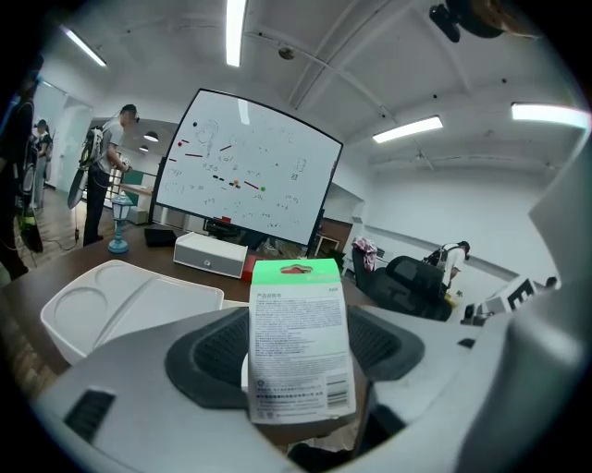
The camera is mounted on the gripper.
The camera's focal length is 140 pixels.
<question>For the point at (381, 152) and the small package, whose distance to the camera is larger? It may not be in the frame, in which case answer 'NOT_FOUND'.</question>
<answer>point at (381, 152)</answer>
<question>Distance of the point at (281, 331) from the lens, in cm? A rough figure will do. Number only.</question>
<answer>8</answer>
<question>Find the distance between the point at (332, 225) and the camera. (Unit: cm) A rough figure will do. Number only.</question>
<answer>444</answer>
